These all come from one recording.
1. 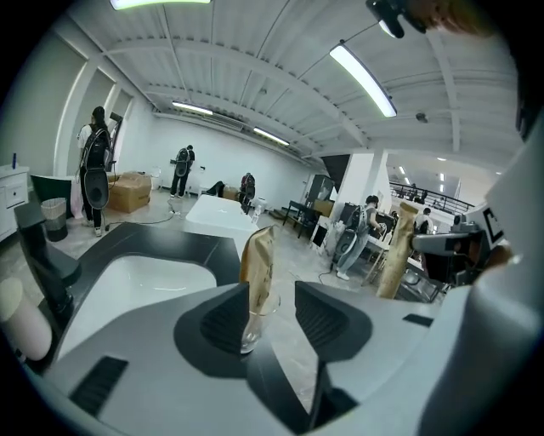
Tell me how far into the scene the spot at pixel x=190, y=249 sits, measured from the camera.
0.39 meters

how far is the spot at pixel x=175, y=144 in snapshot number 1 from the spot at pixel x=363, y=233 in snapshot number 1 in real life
5.68 meters

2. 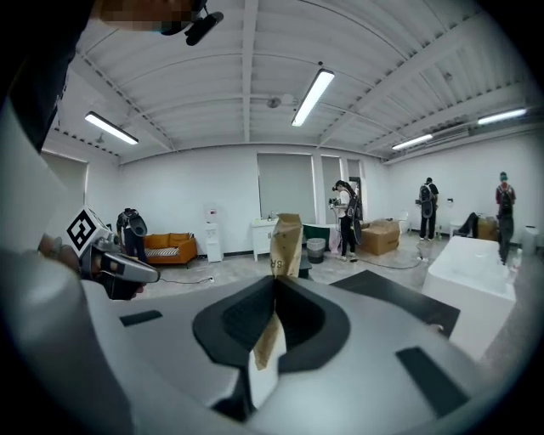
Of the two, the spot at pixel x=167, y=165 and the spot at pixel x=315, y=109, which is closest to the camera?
The spot at pixel x=315, y=109

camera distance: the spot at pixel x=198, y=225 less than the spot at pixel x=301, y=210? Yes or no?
Yes

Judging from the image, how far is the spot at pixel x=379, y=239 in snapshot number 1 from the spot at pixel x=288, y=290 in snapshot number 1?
2.02 meters

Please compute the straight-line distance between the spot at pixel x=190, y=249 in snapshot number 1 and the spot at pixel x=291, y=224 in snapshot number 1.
4.24 meters

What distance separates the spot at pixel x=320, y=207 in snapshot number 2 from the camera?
3.45 meters

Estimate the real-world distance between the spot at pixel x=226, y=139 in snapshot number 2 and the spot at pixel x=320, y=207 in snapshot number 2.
2.99 meters

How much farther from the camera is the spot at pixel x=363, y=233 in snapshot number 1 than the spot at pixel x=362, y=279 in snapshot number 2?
1.36 meters

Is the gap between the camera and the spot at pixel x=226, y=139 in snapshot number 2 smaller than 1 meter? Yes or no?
No

